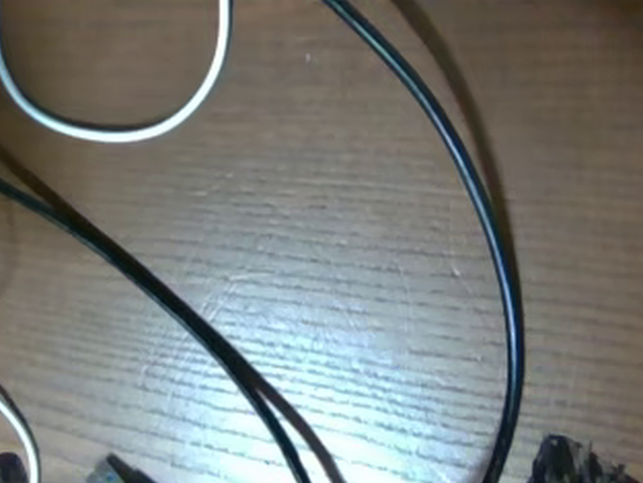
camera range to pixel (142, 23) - 8.7 in
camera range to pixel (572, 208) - 8.1 in
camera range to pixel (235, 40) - 8.5 in
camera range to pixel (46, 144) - 9.3 in
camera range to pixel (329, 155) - 8.5 in
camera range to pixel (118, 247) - 9.3 in
